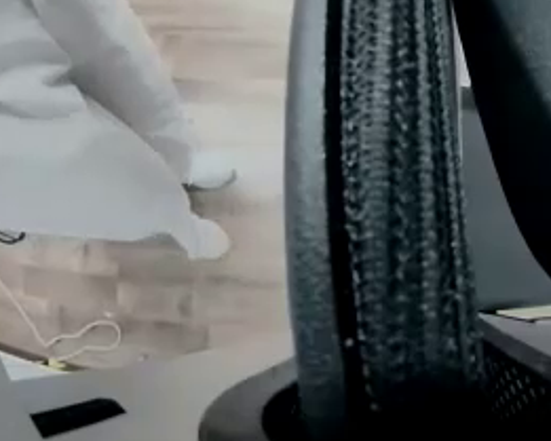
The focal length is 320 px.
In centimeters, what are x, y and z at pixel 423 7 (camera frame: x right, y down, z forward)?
(3.4, -5.5, 6.4)

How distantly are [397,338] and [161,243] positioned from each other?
3.310 feet

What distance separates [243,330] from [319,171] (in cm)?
92.8

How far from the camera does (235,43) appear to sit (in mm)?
1052

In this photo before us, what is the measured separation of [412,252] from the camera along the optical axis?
0.220 feet

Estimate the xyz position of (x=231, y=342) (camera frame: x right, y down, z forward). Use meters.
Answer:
(-0.134, 0.334, 0.945)

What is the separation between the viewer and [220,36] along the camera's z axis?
3.489 feet

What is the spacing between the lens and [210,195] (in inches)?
39.34

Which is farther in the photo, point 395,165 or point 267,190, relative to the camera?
point 267,190

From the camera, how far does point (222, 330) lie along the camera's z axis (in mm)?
953

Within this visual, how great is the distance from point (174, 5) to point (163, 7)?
41mm

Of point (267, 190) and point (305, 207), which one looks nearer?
point (305, 207)

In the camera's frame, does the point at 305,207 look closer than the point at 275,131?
Yes

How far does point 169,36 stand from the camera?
109.4 centimetres

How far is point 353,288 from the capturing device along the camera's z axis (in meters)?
0.071

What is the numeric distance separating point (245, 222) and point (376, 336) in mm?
906

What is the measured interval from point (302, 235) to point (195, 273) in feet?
3.113

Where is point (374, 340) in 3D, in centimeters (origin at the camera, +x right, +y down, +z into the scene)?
(2.1, 2.8, 7.1)

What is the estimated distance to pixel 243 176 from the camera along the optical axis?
0.987 m

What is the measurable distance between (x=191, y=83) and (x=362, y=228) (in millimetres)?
1122

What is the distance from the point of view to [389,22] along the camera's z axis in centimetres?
6.5
